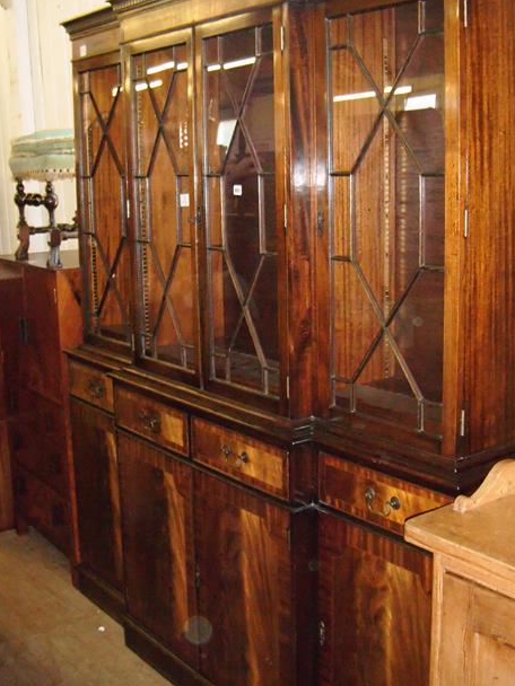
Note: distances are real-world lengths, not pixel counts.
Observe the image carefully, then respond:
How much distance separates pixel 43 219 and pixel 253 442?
9.49ft

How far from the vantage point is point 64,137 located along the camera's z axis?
134 inches

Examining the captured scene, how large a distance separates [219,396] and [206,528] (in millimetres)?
387

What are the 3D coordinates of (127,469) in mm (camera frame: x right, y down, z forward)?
(-421, 410, 2777)

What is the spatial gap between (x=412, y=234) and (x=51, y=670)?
1.86 m

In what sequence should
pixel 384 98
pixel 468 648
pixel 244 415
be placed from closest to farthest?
pixel 468 648
pixel 384 98
pixel 244 415

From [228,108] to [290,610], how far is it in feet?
4.22

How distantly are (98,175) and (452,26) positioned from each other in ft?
5.38

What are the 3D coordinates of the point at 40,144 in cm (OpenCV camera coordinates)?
(-88, -80, 345)

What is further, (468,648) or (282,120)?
(282,120)

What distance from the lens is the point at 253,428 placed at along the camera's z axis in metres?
2.17

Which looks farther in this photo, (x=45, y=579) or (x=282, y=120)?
(x=45, y=579)

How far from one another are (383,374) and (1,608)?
198 centimetres

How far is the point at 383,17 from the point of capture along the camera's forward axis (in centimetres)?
189

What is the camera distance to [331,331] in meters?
2.06

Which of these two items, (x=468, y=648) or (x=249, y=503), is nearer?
(x=468, y=648)

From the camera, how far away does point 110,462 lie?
2.99 metres

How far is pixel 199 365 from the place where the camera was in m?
2.42

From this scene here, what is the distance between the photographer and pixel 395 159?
201cm

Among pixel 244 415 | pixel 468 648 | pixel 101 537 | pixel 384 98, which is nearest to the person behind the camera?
pixel 468 648

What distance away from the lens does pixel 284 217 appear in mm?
2019

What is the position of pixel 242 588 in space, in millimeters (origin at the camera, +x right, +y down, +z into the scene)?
(-41, 659, 2315)

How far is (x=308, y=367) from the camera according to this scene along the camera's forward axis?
2.09m
